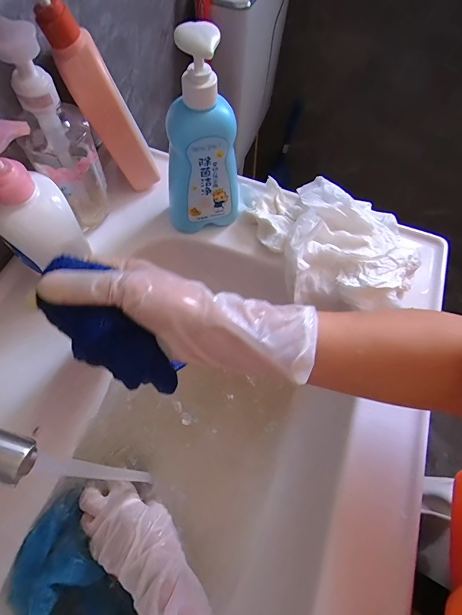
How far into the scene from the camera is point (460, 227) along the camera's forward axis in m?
1.403

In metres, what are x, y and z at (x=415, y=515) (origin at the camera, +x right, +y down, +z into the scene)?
(0.162, 0.183, 0.310)

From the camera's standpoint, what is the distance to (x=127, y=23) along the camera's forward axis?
44.0 cm

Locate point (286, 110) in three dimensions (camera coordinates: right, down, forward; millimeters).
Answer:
(206, -729, 1247)

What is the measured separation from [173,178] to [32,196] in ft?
0.469

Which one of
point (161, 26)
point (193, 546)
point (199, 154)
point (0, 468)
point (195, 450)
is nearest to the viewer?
point (0, 468)

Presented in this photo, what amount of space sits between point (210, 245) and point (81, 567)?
382mm

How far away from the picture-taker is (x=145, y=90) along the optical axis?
0.540 m

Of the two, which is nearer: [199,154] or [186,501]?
[199,154]

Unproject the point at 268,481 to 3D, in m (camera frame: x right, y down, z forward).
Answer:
(0.043, 0.202, 0.405)

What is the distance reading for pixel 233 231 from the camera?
42.4cm

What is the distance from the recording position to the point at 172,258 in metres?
0.431

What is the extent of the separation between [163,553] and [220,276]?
0.299 meters

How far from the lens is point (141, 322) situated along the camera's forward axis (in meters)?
0.234

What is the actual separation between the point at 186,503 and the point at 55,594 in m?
0.153

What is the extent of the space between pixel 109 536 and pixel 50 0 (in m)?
0.514

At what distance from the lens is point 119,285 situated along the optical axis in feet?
0.735

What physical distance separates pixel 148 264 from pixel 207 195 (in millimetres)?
151

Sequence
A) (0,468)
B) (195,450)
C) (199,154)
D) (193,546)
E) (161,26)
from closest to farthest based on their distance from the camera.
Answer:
(0,468) → (199,154) → (193,546) → (195,450) → (161,26)

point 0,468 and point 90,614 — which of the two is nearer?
point 0,468

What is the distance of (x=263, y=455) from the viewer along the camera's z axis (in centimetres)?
41.4

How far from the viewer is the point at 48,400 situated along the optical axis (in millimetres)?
415

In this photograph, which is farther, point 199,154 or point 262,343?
point 199,154
